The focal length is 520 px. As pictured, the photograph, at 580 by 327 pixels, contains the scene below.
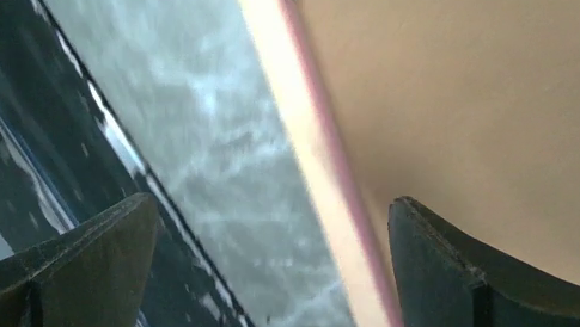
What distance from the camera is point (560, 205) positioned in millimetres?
201

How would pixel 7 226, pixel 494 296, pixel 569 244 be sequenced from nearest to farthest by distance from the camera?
pixel 494 296, pixel 569 244, pixel 7 226

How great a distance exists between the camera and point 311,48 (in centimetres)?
20.3

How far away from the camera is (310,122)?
20.7 cm

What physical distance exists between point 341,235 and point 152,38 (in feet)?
0.402

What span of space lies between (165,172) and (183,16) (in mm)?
79

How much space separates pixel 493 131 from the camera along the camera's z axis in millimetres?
198

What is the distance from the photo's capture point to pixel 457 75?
0.635 feet

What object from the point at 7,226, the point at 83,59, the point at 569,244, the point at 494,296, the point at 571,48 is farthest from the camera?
the point at 7,226

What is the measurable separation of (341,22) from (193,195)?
116mm

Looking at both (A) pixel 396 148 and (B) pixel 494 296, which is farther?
(A) pixel 396 148

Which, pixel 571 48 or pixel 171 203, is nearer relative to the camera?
pixel 571 48

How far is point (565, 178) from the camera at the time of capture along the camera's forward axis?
0.196m

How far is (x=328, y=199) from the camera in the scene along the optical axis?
216 mm

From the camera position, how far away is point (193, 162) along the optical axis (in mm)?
252

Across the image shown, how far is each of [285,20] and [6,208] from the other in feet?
0.682

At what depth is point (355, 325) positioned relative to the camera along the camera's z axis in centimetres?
25.5

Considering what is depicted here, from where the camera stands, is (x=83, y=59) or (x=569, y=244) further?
(x=83, y=59)

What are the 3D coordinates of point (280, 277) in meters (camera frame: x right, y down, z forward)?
(-0.005, 0.056, 0.260)

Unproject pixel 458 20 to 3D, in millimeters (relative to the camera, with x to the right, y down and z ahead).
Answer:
(61, -52, 186)

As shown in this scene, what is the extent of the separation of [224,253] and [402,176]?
10.3cm

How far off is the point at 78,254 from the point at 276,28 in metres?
0.126

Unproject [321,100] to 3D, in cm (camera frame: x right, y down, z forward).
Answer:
(1.2, -2.5, 20.8)
